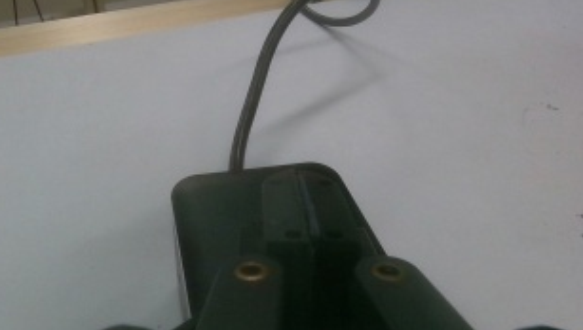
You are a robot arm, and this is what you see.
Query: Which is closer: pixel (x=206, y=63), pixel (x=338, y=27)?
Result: pixel (x=206, y=63)
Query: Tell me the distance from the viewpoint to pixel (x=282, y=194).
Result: 11.0 centimeters
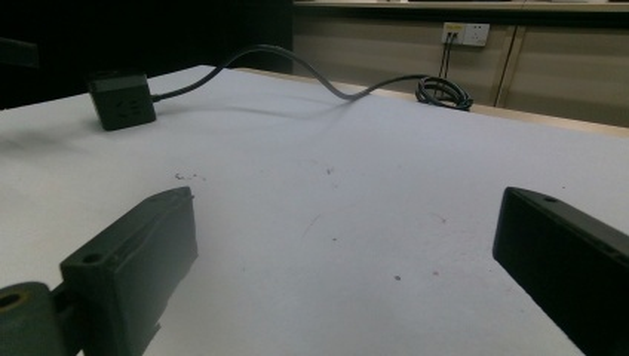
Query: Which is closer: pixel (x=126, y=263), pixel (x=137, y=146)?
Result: pixel (x=126, y=263)
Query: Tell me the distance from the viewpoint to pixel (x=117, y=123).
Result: 37.1 centimeters
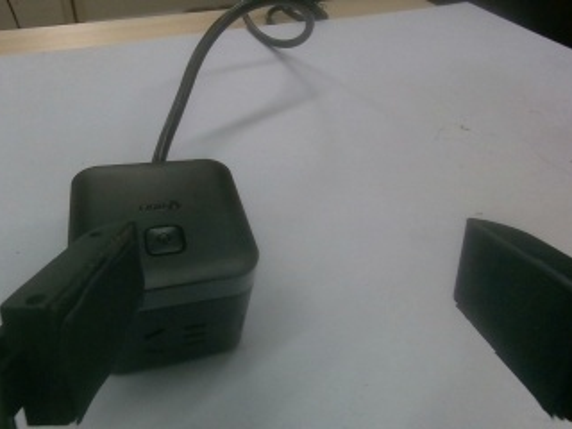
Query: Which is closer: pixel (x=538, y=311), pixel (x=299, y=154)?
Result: pixel (x=538, y=311)
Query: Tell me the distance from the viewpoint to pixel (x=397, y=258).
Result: 22.1 centimeters
